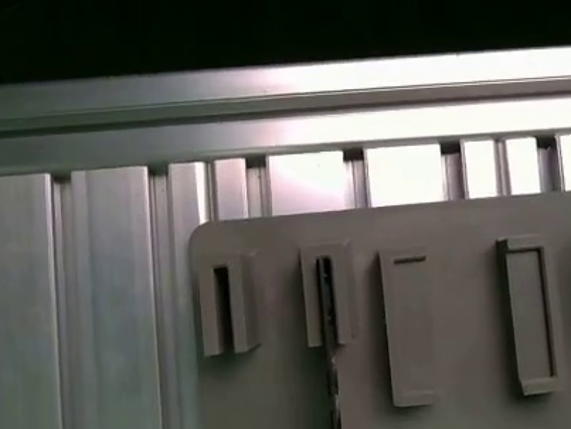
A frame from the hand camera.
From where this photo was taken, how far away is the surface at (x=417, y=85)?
22.7 cm
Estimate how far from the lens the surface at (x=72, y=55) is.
105.4 cm
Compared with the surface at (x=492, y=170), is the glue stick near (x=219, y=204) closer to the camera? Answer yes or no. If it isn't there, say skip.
skip
